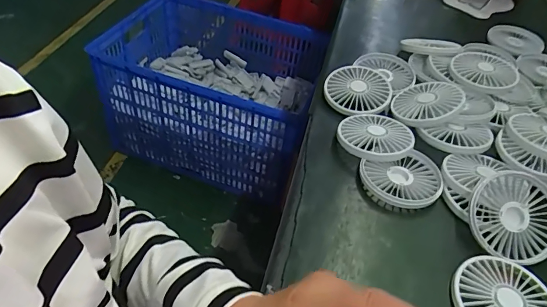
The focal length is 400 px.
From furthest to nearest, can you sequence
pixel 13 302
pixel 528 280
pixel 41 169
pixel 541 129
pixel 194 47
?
pixel 194 47 > pixel 541 129 > pixel 528 280 > pixel 41 169 > pixel 13 302

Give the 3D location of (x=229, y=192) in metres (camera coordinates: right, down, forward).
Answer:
(-0.142, 0.125, 1.308)

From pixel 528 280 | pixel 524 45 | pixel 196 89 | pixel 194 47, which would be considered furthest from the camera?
pixel 194 47

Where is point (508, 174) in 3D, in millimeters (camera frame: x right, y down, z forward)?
(238, 21, 407)

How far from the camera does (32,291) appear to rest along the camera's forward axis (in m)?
0.188

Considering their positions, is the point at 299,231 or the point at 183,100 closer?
the point at 299,231

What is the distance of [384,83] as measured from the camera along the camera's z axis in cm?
54.8

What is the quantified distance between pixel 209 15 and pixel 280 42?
0.248m

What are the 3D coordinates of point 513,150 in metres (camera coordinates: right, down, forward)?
(0.272, -0.003, 0.458)

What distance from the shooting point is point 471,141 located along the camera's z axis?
1.603ft

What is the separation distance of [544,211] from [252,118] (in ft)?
2.510

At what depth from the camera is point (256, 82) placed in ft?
4.560

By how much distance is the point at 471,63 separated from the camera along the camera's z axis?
0.584 m

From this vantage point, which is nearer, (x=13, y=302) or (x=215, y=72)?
(x=13, y=302)

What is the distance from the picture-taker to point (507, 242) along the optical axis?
1.289 feet

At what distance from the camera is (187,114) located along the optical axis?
114.6 cm

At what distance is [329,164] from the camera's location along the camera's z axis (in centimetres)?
46.6

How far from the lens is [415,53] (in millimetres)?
620

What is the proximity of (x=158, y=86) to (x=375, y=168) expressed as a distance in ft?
2.591

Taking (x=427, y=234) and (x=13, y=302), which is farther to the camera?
(x=427, y=234)

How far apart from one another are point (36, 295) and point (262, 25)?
1.225m

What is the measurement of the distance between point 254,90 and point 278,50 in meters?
0.157

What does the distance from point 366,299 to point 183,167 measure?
1140 millimetres
